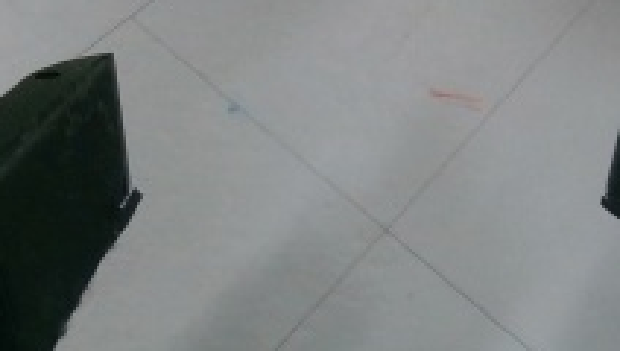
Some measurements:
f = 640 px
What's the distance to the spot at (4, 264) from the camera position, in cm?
Approximately 7.5 cm.
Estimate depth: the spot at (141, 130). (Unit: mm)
Approximately 161 mm.
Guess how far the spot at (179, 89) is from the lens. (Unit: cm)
Approximately 16.7 cm.
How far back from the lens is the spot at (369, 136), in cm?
Approximately 16.1 cm.
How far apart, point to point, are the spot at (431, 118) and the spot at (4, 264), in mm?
Approximately 114 mm.
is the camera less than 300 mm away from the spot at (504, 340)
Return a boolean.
True
